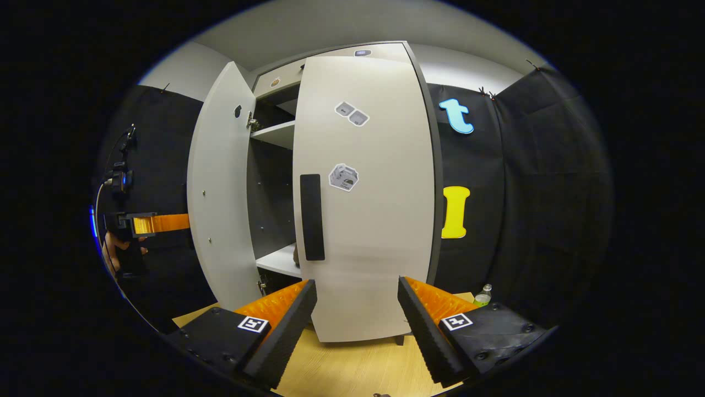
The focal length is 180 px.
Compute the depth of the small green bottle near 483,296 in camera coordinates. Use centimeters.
Approx. 40.8 cm.
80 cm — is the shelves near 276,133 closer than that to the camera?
Yes.
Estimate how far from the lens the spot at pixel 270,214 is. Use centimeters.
Approx. 58.7 cm.
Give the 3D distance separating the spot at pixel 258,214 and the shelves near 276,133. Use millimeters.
Approx. 309 mm.
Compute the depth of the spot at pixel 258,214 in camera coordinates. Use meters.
Approx. 0.528 m.
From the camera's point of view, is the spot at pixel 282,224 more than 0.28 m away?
Yes.
